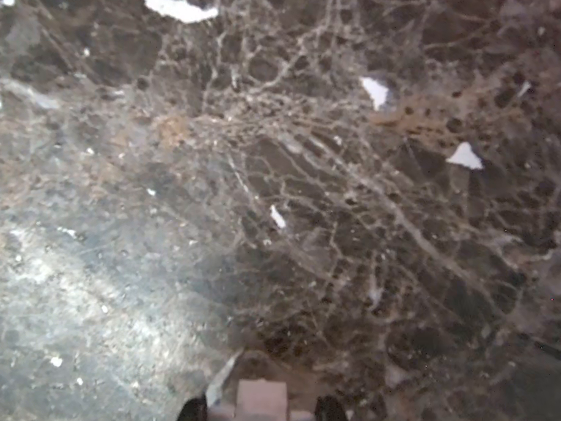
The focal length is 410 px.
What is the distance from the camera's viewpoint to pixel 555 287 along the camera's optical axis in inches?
4.42

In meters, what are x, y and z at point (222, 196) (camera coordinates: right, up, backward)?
(-0.016, 0.004, -0.111)

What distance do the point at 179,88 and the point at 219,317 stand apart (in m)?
0.060

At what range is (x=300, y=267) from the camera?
113 mm

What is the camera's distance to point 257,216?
11.2 cm

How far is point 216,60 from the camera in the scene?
109mm

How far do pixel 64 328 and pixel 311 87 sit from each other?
0.093 metres

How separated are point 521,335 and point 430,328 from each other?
0.023 m

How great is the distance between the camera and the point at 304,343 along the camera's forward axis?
0.374ft

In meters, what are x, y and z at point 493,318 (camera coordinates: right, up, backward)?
(0.055, -0.026, -0.113)

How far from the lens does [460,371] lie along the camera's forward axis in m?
0.114

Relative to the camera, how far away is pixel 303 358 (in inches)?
4.50

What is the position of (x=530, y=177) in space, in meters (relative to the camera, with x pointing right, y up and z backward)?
(0.064, 0.008, -0.110)

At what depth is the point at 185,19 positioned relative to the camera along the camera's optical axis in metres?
0.108

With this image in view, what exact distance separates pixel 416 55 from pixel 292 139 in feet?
0.126

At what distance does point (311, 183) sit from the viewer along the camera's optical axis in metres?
0.111

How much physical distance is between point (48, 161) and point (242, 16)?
6.6 cm

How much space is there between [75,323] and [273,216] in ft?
0.205
